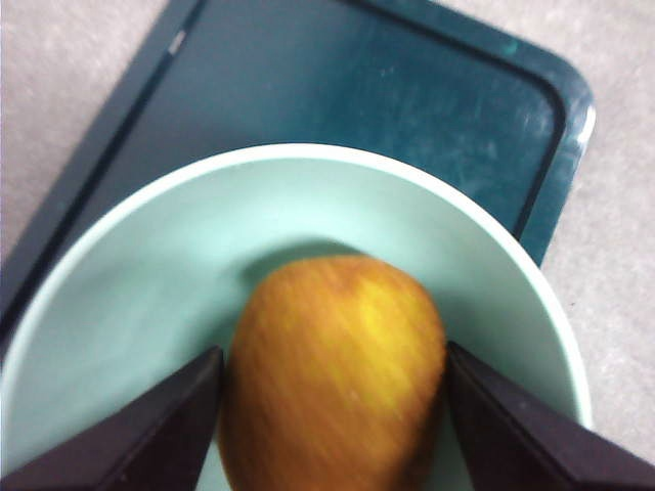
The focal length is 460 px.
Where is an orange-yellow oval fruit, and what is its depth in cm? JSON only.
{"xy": [333, 373], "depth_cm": 10.0}
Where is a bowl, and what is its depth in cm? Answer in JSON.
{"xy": [124, 297], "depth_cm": 12.3}
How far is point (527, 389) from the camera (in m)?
0.108
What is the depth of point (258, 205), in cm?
12.7
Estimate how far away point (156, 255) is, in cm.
12.4
